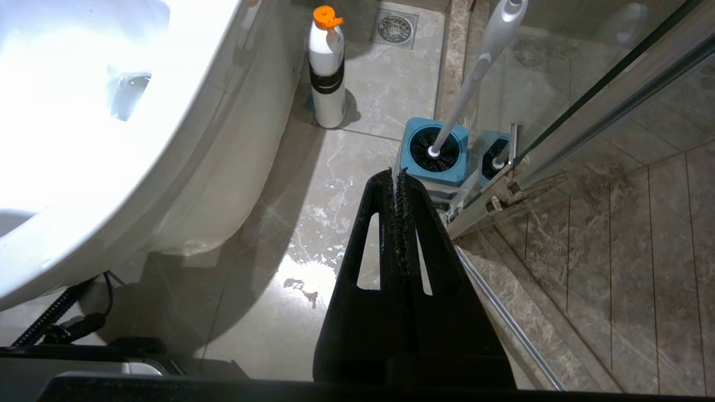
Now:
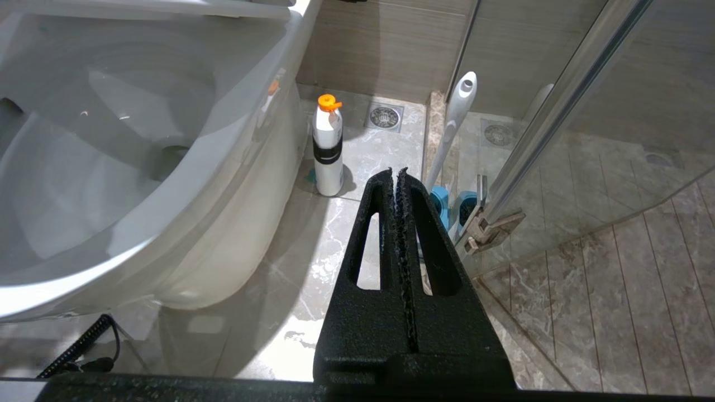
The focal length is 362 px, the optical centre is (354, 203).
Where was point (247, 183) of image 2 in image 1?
[232, 122]
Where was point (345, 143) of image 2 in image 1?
[348, 63]
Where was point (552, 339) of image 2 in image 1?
[565, 289]
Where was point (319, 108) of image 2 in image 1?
[315, 24]
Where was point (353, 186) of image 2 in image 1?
[357, 116]
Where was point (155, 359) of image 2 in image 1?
[151, 307]
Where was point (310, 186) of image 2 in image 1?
[308, 116]
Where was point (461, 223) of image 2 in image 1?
[485, 175]
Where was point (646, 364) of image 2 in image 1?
[660, 315]
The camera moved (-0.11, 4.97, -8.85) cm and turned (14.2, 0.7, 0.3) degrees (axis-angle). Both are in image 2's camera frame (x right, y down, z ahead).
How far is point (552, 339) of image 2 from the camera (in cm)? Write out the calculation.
Match in image 1: (565, 289)
Lens distortion: small
Corrected for the turn = (565, 289) rotated by (-14.2, -0.7, -0.3) degrees = (580, 390)
Disparity in y = 390 - 339 = 51 px
Pixels from centre = 390 - 203 = 187 px
Depth = (focal length · move down - pixels from centre · move ahead) / disparity = (362 · 4.97 - 187 · (-8.85)) / 51 = (1799.14 - (-1654.95)) / 51 = 3454.09 / 51 = 67.7 cm
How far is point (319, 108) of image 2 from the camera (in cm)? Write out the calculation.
Match in image 1: (315, 24)
Lens distortion: small
Corrected for the turn = (315, 24) rotated by (-14.2, -0.7, -0.3) degrees = (313, 125)
Disparity in y = 125 - 108 = 17 px
Pixels from centre = 125 - 203 = -78 px
Depth = (focal length · move down - pixels from centre · move ahead) / disparity = (362 · 4.97 - (-78) · (-8.85)) / 17 = (1799.14 - 690.3) / 17 = 1108.84 / 17 = 65.2 cm
